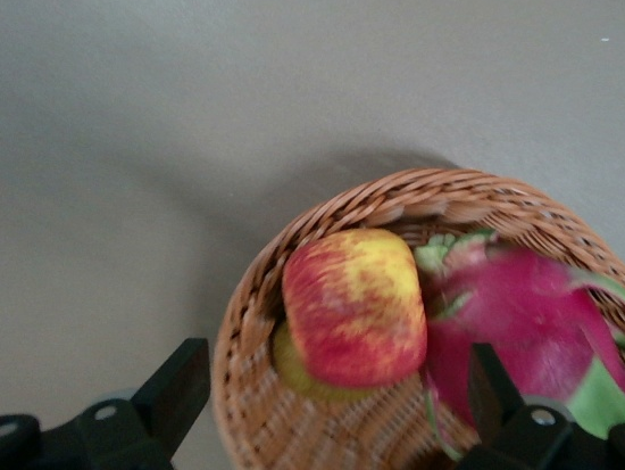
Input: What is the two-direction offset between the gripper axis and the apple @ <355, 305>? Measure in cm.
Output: right 0.6 centimeters / up 2.1 centimeters
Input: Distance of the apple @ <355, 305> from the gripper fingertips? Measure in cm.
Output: 2.4 centimeters
